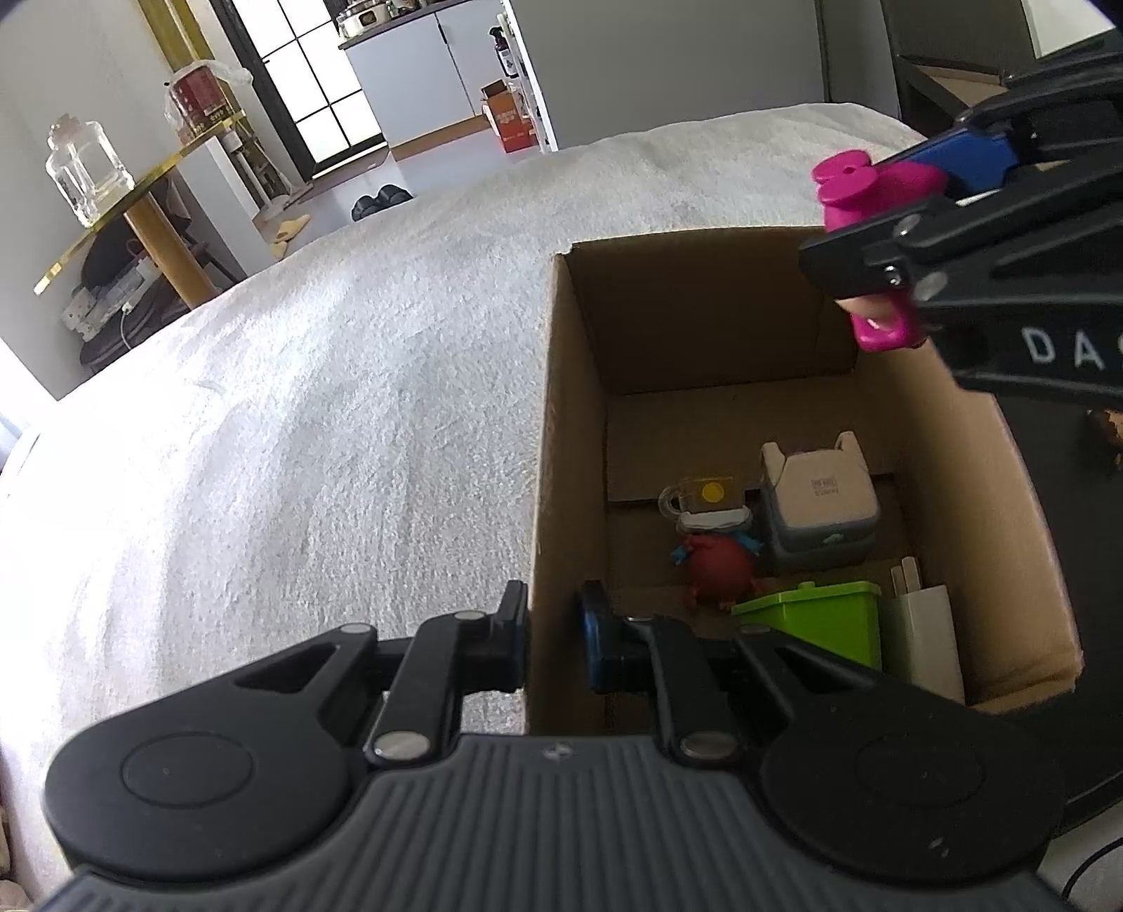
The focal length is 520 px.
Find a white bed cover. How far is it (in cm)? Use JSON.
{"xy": [317, 454], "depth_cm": 29.9}
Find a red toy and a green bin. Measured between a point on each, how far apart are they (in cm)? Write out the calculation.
Red toy: pixel (719, 565), depth: about 16.8 cm
Green bin: pixel (836, 619), depth: about 12.3 cm
Difference across the image: about 2.3 cm
Depth difference = 16.8 - 12.3 = 4.5 cm
Distance = sqrt(difference across the image^2 + depth difference^2) = sqrt(2.3^2 + 4.5^2) = 5.1 cm
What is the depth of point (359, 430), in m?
0.301
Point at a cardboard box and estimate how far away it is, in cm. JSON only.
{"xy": [692, 346], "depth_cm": 21.7}
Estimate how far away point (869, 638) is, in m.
0.120
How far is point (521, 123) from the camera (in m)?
1.546
